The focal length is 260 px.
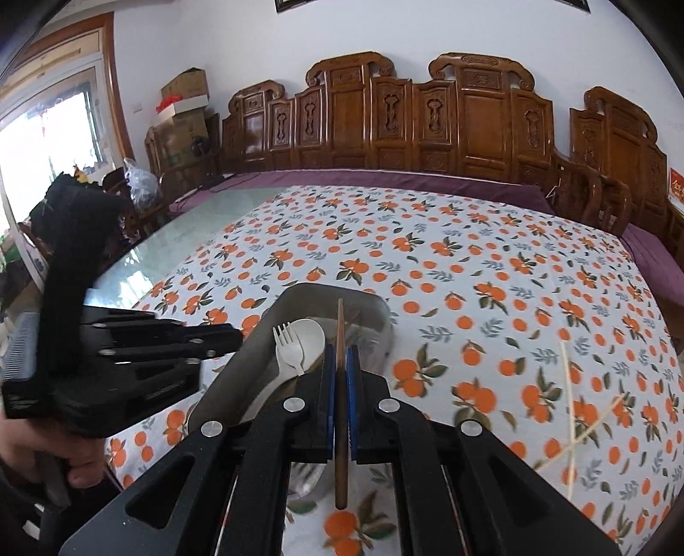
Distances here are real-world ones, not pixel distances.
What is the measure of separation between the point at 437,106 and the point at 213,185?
1.431 m

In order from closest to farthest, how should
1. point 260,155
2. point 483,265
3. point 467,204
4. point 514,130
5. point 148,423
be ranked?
1. point 148,423
2. point 483,265
3. point 467,204
4. point 514,130
5. point 260,155

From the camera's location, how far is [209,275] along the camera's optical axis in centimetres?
44.8

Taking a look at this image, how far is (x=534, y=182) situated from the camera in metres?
0.899

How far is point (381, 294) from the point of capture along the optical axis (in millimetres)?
352

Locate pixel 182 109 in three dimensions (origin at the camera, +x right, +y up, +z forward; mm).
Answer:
(-1143, 1297, 1315)

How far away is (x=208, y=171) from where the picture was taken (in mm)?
1649

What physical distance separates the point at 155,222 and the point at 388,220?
1.720m

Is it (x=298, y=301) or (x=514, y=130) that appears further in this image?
(x=514, y=130)

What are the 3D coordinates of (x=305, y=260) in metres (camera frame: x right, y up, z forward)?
(-0.059, 0.048, 0.440)

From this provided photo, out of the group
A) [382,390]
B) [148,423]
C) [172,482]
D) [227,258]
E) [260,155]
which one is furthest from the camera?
[260,155]

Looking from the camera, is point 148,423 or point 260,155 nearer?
point 148,423

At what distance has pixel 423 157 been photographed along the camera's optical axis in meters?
1.125

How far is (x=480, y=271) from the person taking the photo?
1.185 feet

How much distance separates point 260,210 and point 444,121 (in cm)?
98.0

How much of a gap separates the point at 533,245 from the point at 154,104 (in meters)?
2.638

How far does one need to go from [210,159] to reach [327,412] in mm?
2086

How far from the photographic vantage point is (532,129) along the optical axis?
2.628 feet

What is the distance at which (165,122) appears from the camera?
133.3 centimetres

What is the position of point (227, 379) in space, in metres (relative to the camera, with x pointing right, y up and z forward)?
(-0.106, -0.085, 0.219)

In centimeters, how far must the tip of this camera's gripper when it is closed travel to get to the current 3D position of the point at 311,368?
13.7

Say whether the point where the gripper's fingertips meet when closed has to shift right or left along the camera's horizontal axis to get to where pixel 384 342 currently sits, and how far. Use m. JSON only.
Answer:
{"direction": "right", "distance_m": 0.047}

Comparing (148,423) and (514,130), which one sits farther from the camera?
(514,130)

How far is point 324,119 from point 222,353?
148.7cm

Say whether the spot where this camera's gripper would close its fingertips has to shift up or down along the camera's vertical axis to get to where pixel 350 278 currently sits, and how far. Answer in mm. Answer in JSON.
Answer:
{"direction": "up", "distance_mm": 51}

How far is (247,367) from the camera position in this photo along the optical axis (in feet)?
0.808

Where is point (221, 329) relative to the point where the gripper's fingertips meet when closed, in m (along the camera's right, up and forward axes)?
(-0.092, 0.006, 0.056)
